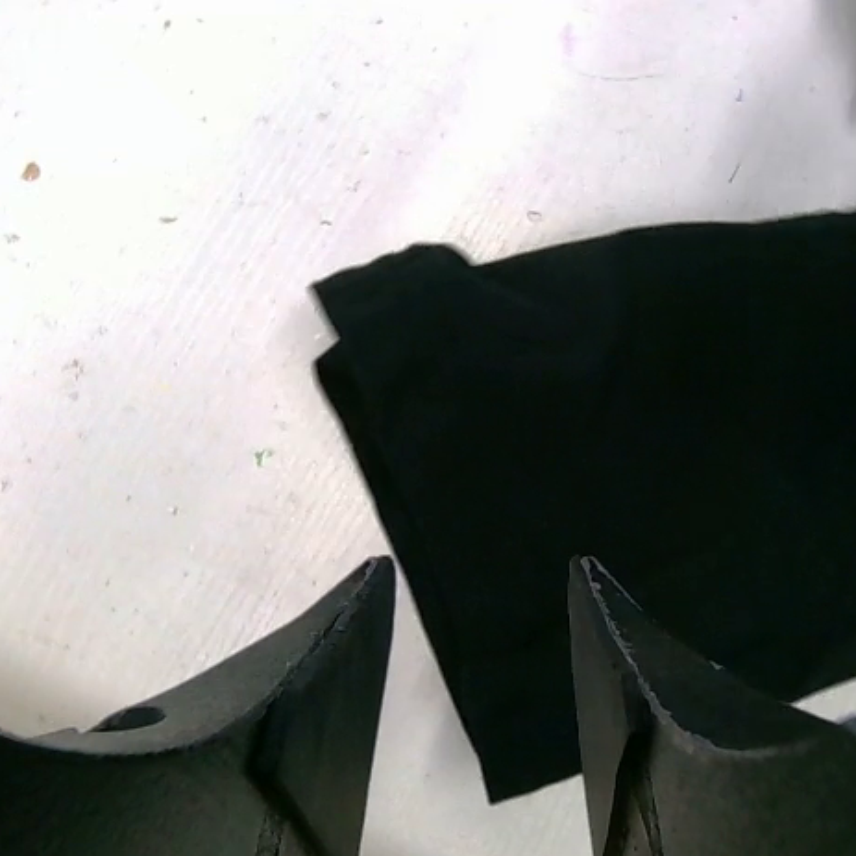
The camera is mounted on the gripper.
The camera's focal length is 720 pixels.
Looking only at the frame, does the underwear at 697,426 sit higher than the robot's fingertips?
yes
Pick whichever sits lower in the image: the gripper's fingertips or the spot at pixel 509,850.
the spot at pixel 509,850
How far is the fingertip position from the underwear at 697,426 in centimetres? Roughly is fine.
13
